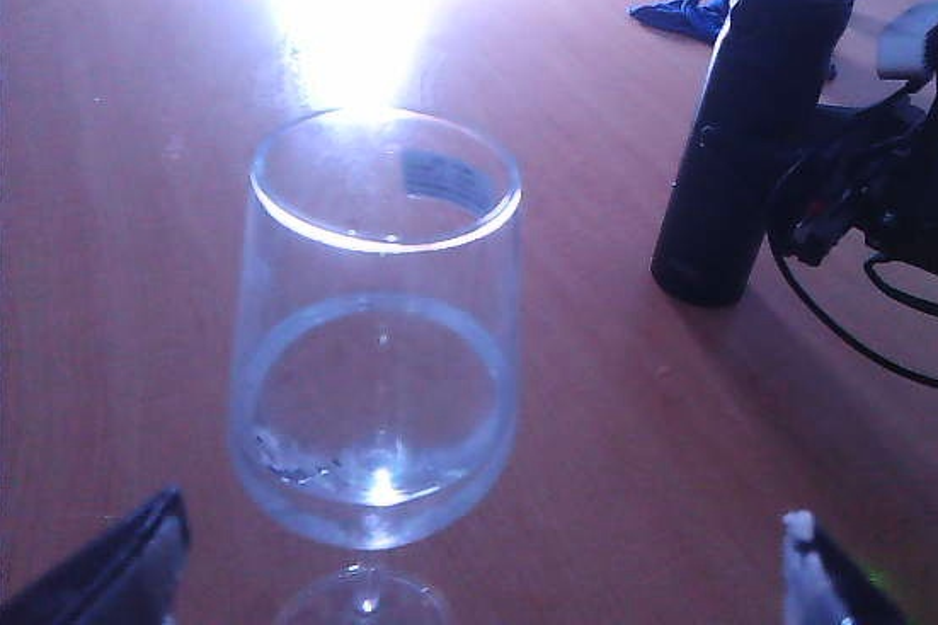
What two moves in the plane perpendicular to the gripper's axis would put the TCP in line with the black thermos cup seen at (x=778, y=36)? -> Right 116 mm; down 28 mm.
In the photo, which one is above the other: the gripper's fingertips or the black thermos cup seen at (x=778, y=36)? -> The black thermos cup seen at (x=778, y=36).
